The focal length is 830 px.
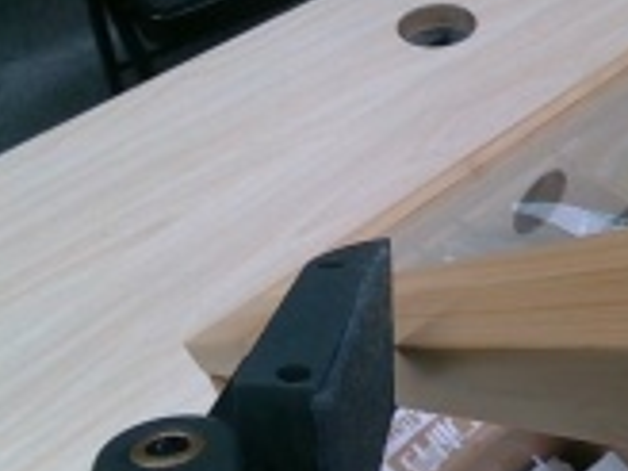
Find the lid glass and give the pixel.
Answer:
(591,155)

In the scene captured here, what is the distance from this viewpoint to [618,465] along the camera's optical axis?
24.0cm

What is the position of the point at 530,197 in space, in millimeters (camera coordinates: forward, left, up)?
(282, -75, 14)

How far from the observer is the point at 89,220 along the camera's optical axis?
17.60 inches

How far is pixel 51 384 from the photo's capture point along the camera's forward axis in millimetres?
377

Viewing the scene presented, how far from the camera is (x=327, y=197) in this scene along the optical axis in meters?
0.427

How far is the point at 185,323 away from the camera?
0.386m

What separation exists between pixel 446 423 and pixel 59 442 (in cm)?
17.6

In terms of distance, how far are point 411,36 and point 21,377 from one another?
1.002 feet

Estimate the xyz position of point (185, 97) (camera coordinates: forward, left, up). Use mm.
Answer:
(509, 70, 79)

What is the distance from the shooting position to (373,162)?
439 mm

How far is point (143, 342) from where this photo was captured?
38.3cm

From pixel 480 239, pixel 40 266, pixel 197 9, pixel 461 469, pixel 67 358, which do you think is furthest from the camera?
pixel 197 9

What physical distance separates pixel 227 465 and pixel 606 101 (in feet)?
0.949

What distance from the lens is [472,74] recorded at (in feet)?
1.567

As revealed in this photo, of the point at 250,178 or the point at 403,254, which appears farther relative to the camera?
the point at 250,178

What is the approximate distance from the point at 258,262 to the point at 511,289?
29.6 centimetres

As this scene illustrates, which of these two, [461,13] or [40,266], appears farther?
[461,13]
